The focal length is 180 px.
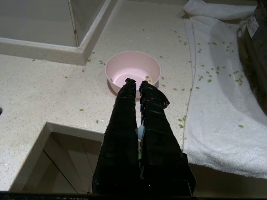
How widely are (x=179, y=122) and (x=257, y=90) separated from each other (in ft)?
0.705

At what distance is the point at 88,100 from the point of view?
0.392 meters

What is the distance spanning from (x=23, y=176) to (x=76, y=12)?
0.352m

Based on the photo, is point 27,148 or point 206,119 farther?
point 206,119

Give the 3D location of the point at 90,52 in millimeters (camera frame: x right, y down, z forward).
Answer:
(-119, -130, 481)

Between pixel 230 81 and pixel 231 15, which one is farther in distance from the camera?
pixel 231 15

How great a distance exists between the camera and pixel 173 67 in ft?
1.607

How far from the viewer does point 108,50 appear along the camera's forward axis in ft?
1.678

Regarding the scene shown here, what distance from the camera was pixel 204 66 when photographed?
19.44 inches

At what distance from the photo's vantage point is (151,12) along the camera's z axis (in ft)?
2.176

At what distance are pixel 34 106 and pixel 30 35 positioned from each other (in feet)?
0.610

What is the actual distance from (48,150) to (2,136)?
92mm

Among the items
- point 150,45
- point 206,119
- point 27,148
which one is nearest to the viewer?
point 27,148

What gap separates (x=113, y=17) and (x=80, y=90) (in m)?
0.349

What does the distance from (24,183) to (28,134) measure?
8.9 centimetres

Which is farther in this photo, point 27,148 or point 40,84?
point 40,84

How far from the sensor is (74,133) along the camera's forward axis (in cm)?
36.1

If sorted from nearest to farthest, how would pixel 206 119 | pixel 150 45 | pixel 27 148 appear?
pixel 27 148 < pixel 206 119 < pixel 150 45

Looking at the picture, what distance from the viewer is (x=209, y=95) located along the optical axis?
43.1 cm

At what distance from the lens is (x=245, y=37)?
19.08 inches

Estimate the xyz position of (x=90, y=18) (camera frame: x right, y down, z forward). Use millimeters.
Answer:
(-120, -222, 484)

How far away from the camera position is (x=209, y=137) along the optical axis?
358 mm

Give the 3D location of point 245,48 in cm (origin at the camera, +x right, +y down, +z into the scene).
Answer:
(31.4, -14.5, 53.2)
